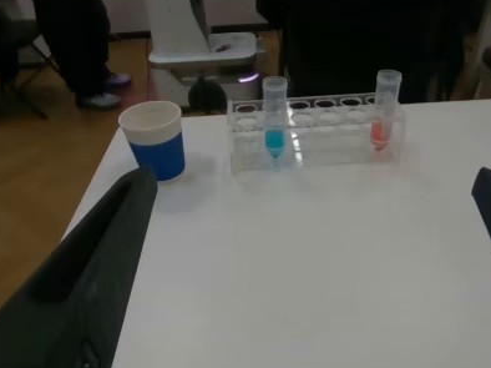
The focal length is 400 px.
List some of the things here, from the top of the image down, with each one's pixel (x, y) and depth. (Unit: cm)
test tube with blue liquid: [388, 81], 49.8 cm
test tube with blue liquid: [274, 89], 48.8 cm
blue and white paper cup: [152, 130], 47.7 cm
clear plastic tube rack: [322, 130], 58.2 cm

